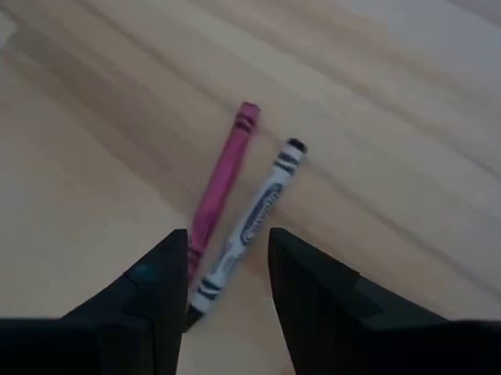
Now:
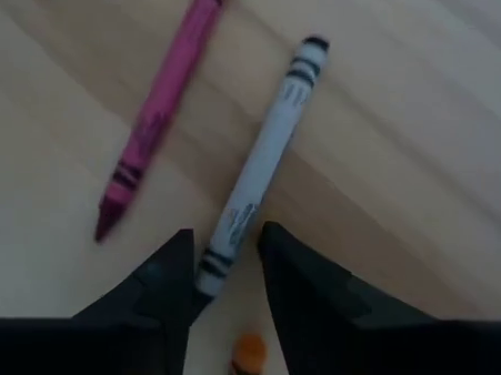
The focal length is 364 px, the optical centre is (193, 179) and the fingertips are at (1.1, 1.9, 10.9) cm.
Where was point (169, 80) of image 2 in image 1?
[217, 187]
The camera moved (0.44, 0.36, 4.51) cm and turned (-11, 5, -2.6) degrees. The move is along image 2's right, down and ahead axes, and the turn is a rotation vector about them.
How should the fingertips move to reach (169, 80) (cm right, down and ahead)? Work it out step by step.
Same point in image 1: (217, 187)
Lens distortion: small
With the camera's turn undone = (217, 187) rotated by (11, -5, 2.6) degrees = (186, 117)
Shift in y = 117 - 80 = 37 px
Pixels from centre = 117 - 179 = -62 px
Depth = (focal length * move down - pixels from centre * move ahead) / shift = (364 * 0.36 - (-62) * 4.51) / 37 = (131.04 - (-279.62)) / 37 = 410.66 / 37 = 11.1 cm
Right of the camera = (x - centre x) * depth / focal length = (169 - 193) * 11.1 / 364 = -0.7 cm
Down from the camera = (y - centre y) * depth / focal length = (80 - 179) * 11.1 / 364 = -3.0 cm
Offset = (right, down, depth) - fingertips = (-0.7, -3.0, 11.1) - (1.1, 1.9, 10.9) = (-1.8, -4.9, 0.2) cm
Between the fingers? no
